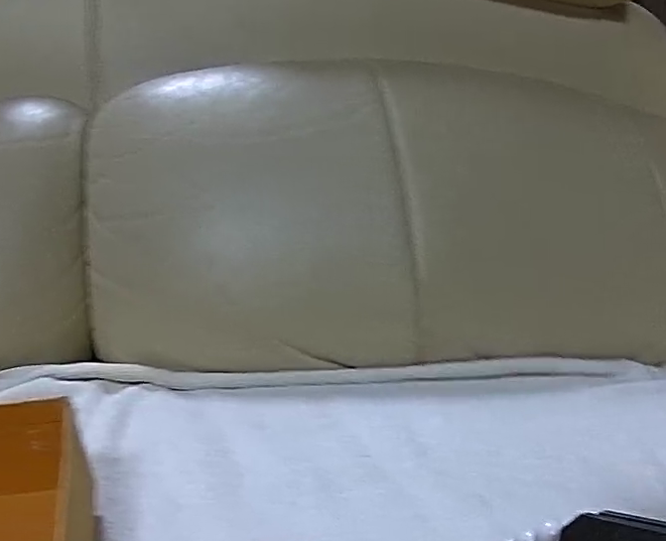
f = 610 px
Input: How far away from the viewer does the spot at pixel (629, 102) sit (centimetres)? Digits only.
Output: 66.6
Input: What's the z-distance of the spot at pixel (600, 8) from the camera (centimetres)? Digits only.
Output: 68.2
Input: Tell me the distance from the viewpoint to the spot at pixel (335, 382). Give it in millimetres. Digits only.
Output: 437
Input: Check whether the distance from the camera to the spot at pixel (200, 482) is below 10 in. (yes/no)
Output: No.
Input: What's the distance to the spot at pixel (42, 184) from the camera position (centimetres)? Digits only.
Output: 46.9
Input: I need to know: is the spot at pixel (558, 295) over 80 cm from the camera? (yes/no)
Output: No.
